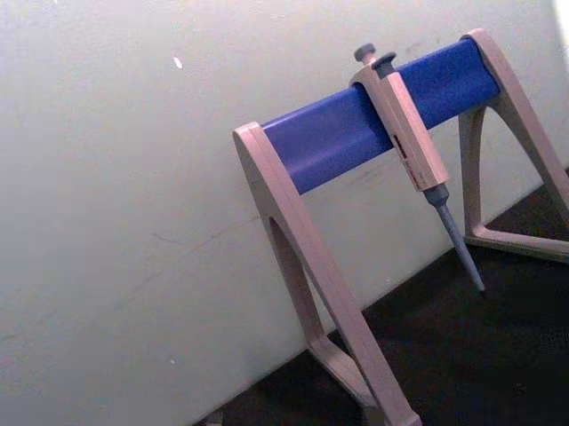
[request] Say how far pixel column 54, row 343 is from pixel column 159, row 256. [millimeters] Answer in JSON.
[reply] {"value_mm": 133}
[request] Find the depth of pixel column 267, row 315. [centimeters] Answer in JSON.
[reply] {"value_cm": 42}
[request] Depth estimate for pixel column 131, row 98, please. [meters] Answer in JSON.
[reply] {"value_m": 0.33}
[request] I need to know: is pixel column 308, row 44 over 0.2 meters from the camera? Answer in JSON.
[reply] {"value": true}
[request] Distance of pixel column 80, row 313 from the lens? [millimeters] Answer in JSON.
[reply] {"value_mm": 353}
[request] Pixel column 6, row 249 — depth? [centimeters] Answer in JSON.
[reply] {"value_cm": 32}
